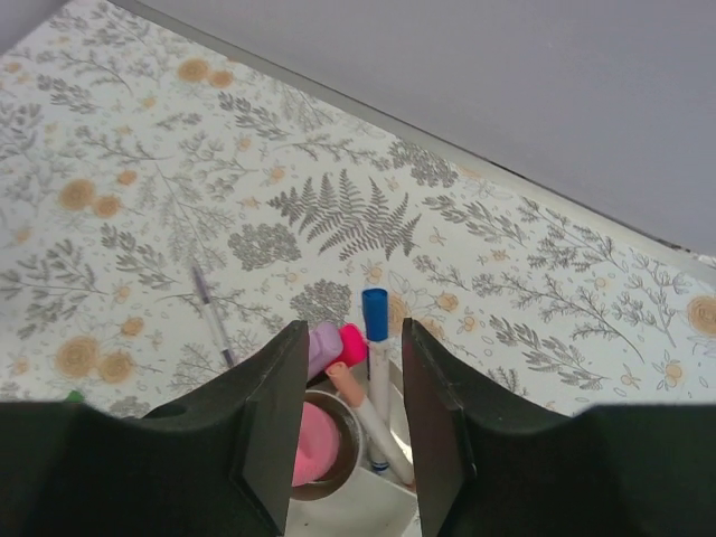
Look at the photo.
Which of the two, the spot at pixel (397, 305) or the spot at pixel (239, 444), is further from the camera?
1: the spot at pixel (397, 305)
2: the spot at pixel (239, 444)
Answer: 1: the spot at pixel (397, 305)
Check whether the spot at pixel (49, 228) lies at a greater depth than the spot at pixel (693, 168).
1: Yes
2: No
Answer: 1: Yes
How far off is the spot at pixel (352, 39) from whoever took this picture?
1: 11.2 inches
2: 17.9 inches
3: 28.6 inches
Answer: 2: 17.9 inches
